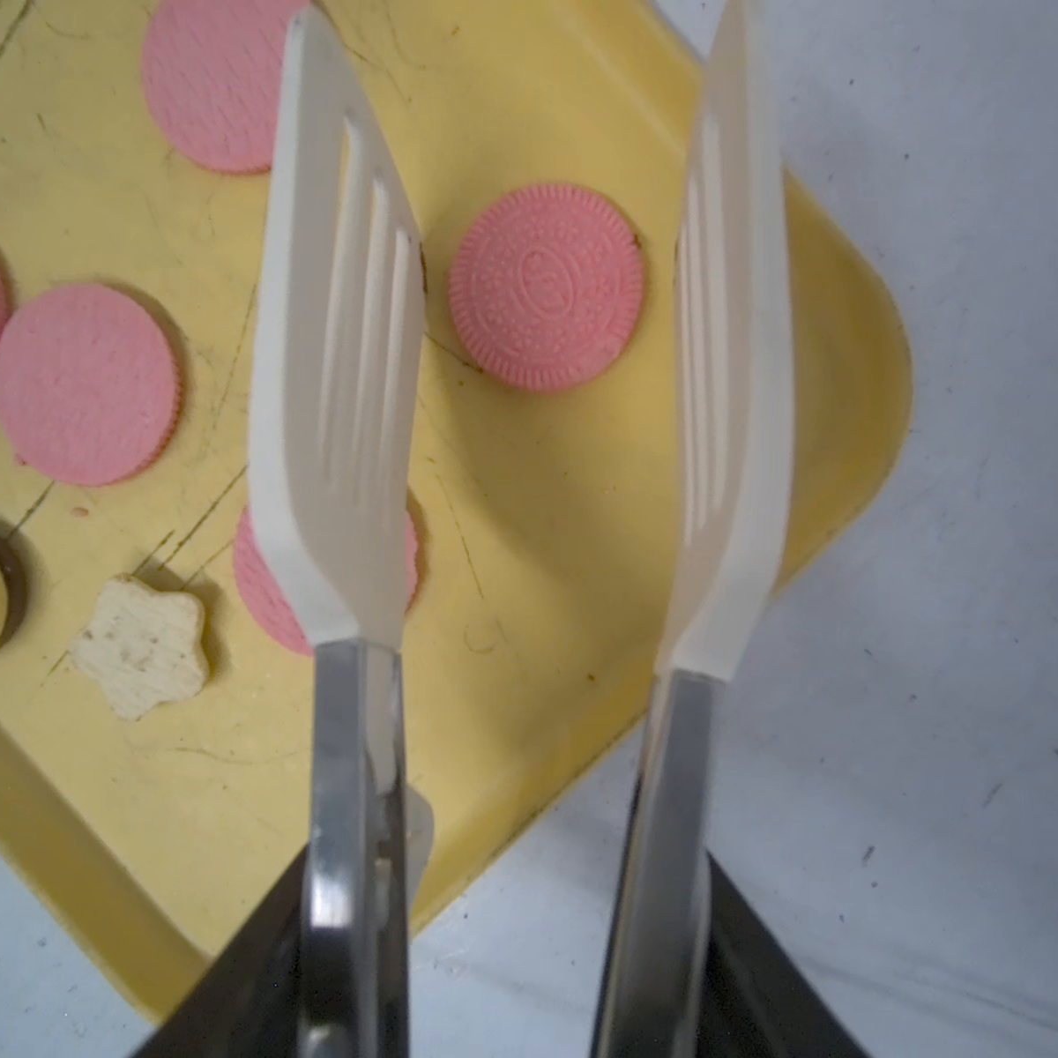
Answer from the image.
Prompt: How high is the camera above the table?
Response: ~14.0 cm

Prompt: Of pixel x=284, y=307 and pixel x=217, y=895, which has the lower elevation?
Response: pixel x=217, y=895

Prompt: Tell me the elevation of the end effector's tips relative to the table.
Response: ~4.8 cm

